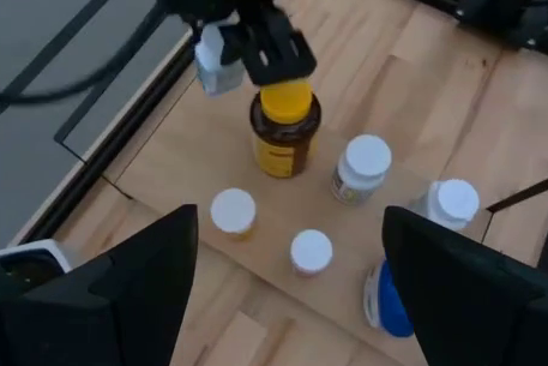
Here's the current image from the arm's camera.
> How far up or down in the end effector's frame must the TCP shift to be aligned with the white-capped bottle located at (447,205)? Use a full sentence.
The up/down move of the end effector in its own frame that lines it up with the white-capped bottle located at (447,205) is 11.0 centimeters down.
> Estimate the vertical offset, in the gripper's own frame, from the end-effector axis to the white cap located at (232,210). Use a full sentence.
The up/down offset of the white cap located at (232,210) from the tool axis, in gripper coordinates, is 12.4 centimeters down.
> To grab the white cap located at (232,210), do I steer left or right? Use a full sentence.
With respect to the fingers, the white cap located at (232,210) is located on the left.
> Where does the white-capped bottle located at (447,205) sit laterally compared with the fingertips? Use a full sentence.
The side offset from the fingertips to the white-capped bottle located at (447,205) works out to 16.3 centimeters to the right.
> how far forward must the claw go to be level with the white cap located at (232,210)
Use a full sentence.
Ignoring sideways offset, the white cap located at (232,210) is ahead of the fingertips along the tool axis by 24.9 centimeters.
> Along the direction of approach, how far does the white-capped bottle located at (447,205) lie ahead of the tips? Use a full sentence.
Along where the gripper points, the separation between its tips and the white-capped bottle located at (447,205) is 23.2 centimeters.
